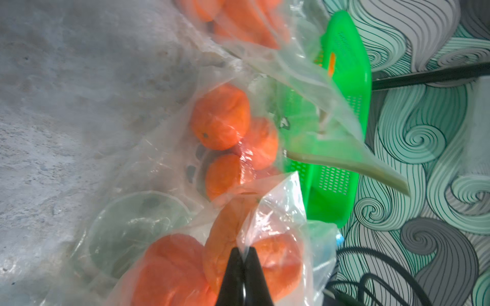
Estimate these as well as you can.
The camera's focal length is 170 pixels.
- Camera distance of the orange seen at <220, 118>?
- around 187 millimeters
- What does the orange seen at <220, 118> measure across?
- around 74 millimeters
